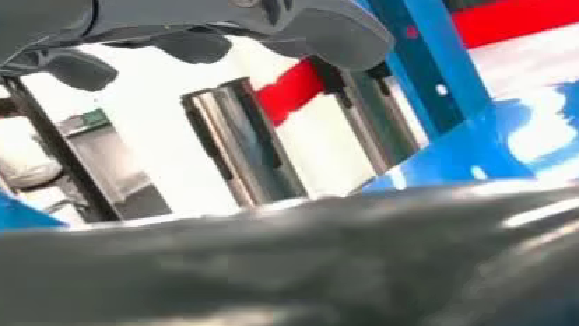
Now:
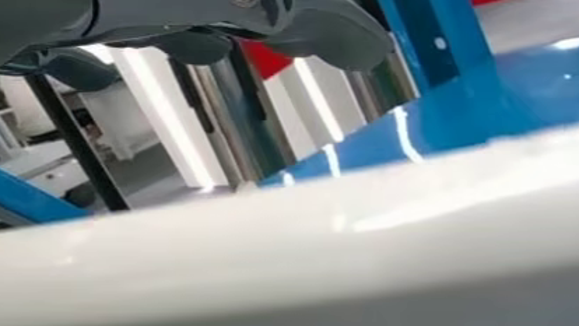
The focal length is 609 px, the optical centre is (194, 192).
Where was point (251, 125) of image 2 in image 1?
[267, 170]
